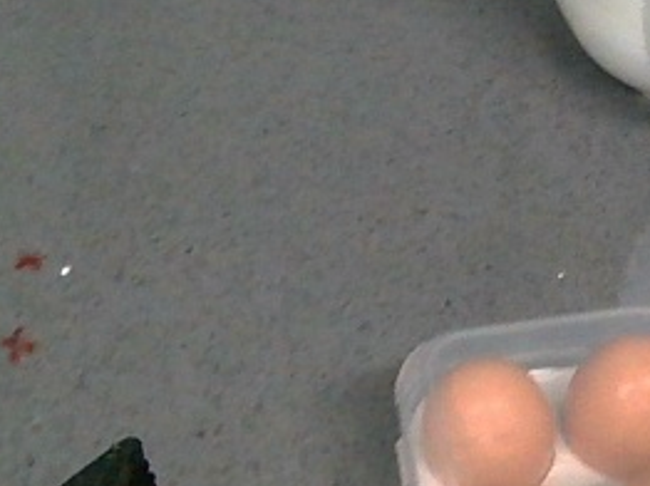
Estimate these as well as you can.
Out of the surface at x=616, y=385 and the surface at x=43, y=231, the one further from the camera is the surface at x=43, y=231.
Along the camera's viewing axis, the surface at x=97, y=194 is 0.468 m out.
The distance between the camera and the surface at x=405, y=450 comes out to 0.293 m.
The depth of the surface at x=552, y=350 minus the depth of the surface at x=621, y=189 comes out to -0.149 m.
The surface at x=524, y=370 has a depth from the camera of 0.297 m.
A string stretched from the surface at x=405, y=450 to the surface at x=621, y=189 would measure 0.211 m.
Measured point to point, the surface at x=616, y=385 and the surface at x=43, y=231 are 0.267 m apart.
